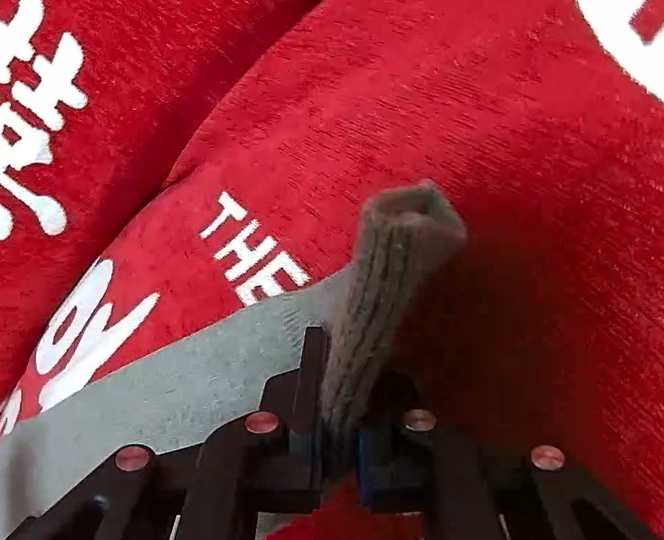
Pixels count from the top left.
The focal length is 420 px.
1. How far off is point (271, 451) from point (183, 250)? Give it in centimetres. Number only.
19.3
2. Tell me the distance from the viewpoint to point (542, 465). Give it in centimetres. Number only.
6.8
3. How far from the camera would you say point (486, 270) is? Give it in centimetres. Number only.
12.0
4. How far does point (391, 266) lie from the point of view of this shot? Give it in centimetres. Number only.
7.8
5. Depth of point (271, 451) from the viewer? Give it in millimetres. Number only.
80
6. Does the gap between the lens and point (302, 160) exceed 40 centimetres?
no
